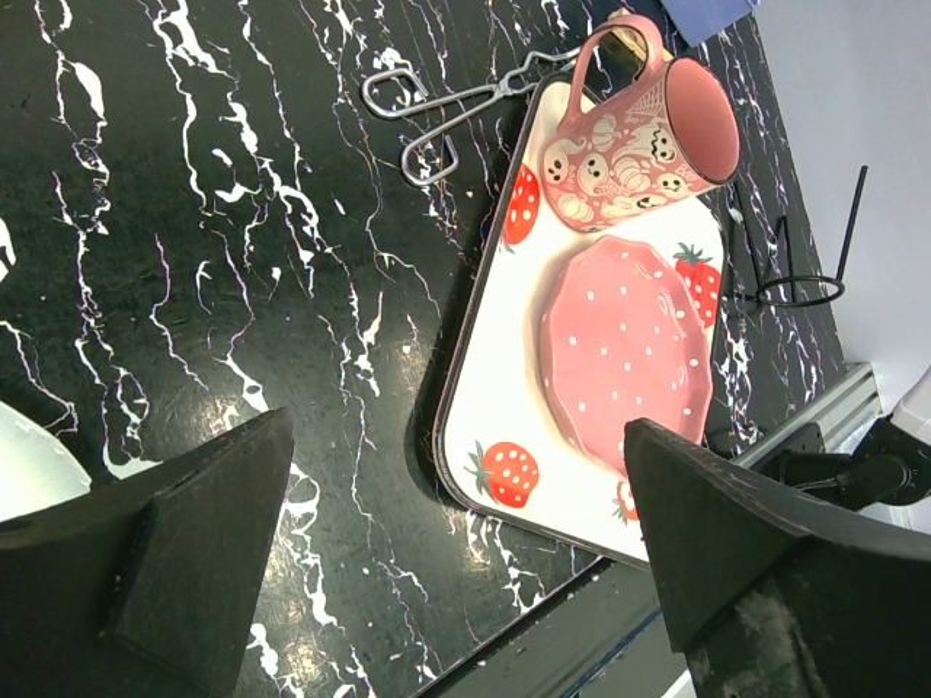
**Question:** If the image is split into two equal columns numbered 0 and 1 from the left, which holds the pink mug, column 1 or column 0?
**Answer:** column 1

**Question:** Which vertical rule-of-thirds line is the pink mug nearer to: left or right?
**Answer:** right

